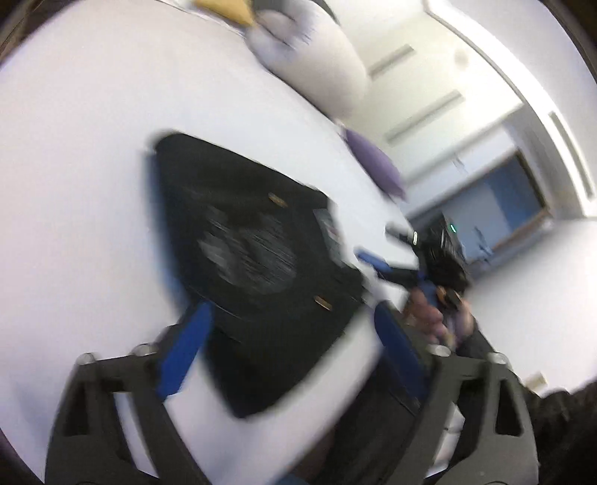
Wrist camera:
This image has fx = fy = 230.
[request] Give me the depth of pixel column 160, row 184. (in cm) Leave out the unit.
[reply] 17.6
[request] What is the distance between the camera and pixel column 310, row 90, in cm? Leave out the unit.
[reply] 85.7
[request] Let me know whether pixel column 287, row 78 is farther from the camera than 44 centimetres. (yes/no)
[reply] Yes
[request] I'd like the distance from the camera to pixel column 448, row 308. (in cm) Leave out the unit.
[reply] 26.9
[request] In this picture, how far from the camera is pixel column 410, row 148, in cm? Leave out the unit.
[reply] 223.1
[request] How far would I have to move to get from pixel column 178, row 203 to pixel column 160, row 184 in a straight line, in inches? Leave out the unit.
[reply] 1.2
